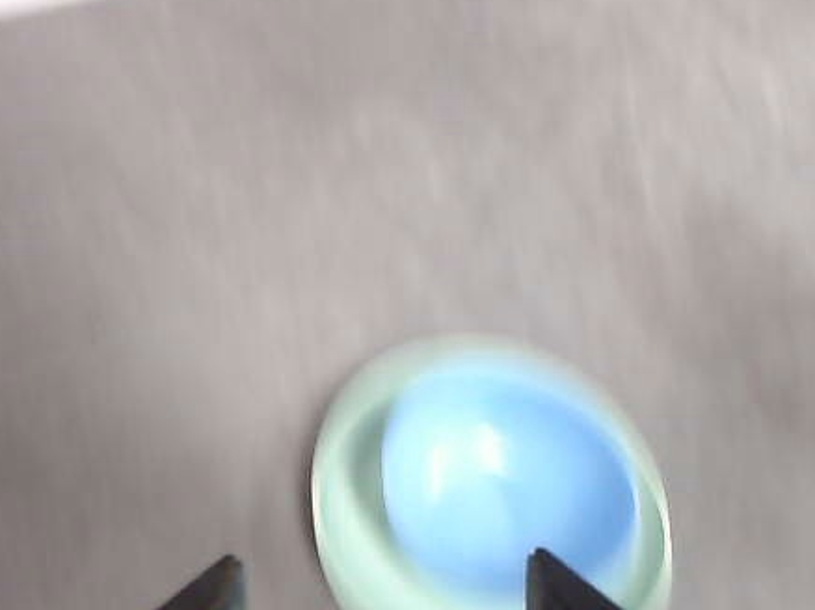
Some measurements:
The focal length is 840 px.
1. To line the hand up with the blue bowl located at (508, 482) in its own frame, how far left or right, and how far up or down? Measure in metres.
In the end effector's frame, pointing the fingers straight at the blue bowl located at (508, 482) calls for a shift of 0.068 m right and 0.156 m down.
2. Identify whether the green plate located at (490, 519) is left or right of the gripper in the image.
The green plate located at (490, 519) lies to the gripper's right.
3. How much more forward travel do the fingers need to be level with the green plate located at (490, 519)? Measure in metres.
The along-axis distance from the fingertips to the green plate located at (490, 519) works out to 0.308 m.
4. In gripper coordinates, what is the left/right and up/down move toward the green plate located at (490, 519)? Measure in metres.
Aligning the claw with the green plate located at (490, 519) in the end effector's frame takes 0.056 m right and 0.170 m down.
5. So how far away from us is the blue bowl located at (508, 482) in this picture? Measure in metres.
The depth of the blue bowl located at (508, 482) is 0.484 m.
